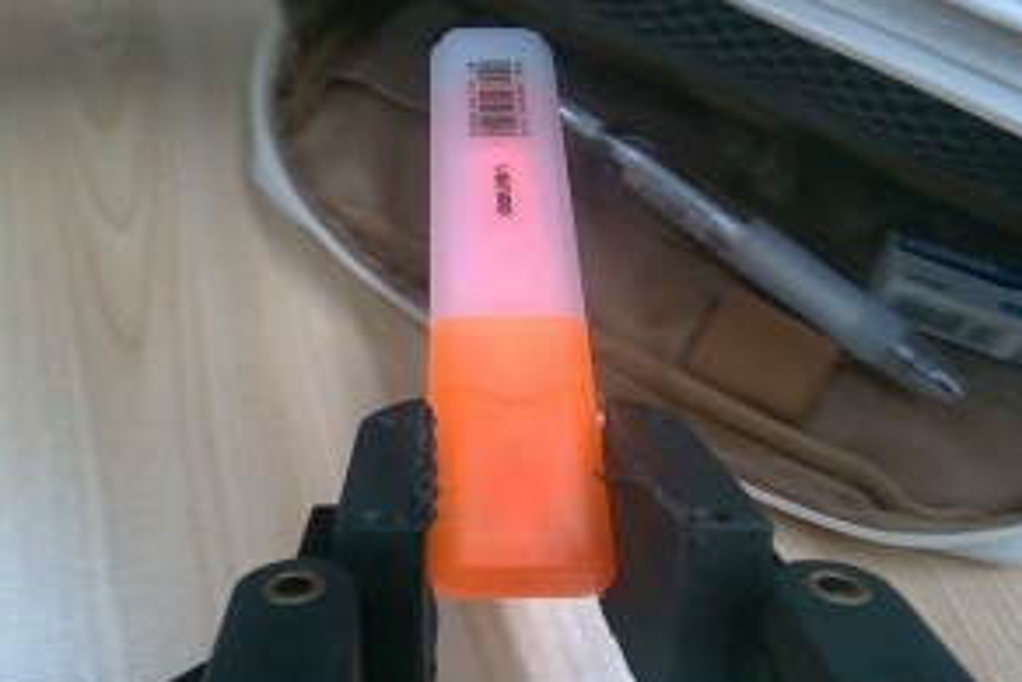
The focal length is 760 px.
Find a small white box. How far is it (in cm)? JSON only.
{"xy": [981, 299], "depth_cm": 16.4}
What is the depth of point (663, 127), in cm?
20.4
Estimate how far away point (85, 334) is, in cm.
18.4
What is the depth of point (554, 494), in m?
0.084
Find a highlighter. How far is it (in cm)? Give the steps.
Position in the image: (509, 264)
Edges: (433, 314), (584, 311)
Span in pixels = √((584 − 433)² + (314 − 311)²) = 151 px
Physical span ≈ 1.9 cm
Distance = focal length × physical span ÷ span in pixels = 760 × 1.9 ÷ 151 = 9.6 cm
